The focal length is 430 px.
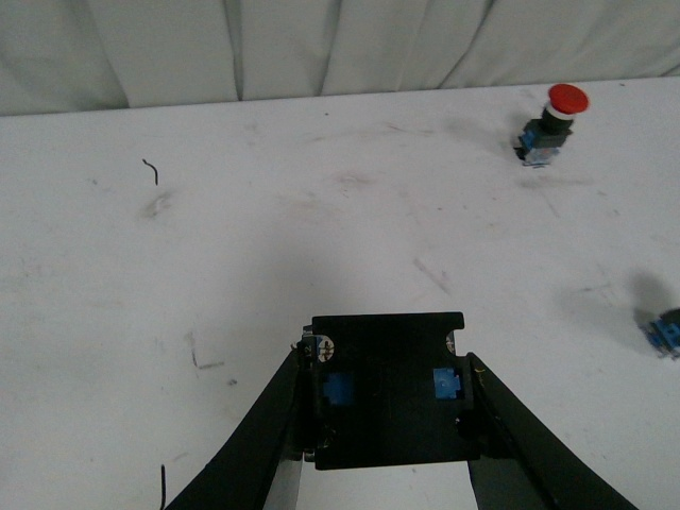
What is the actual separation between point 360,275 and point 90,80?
0.980 ft

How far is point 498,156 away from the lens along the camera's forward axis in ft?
1.438

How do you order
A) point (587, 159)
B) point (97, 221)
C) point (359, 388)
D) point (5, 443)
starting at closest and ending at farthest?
point (359, 388) → point (5, 443) → point (97, 221) → point (587, 159)

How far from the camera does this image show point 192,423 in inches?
10.57

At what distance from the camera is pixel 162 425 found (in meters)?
0.266

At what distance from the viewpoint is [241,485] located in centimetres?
6.1

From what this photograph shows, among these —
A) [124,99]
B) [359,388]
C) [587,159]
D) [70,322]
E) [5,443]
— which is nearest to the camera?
[359,388]

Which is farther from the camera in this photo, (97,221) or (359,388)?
(97,221)

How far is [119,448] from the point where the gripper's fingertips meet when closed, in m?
0.231

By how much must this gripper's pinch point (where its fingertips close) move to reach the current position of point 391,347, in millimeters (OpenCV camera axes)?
(2, -3, -14)

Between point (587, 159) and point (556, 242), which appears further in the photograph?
point (587, 159)

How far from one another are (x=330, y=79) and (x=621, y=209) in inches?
12.54

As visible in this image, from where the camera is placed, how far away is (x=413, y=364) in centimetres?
8.7

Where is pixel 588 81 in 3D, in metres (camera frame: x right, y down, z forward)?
(0.307, -0.224, 0.522)

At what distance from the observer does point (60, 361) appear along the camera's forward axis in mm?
280

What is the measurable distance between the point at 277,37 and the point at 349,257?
20.7 centimetres

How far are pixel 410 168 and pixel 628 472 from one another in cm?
29.6

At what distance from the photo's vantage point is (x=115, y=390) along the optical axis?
27.4cm

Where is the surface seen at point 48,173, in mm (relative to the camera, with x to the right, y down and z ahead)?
(-253, -76, 363)

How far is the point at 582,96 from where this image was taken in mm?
385

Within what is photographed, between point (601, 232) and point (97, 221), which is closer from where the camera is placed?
point (97, 221)

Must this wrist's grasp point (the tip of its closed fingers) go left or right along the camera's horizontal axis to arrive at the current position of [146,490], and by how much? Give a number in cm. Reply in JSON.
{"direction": "left", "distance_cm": 12.3}

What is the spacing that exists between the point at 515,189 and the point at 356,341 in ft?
1.242

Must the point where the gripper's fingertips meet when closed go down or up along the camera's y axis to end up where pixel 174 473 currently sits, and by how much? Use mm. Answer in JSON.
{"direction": "down", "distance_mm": 106}

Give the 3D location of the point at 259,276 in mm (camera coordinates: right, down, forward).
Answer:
(-63, 12, 332)

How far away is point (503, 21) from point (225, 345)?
0.393 meters

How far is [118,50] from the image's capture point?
1.148ft
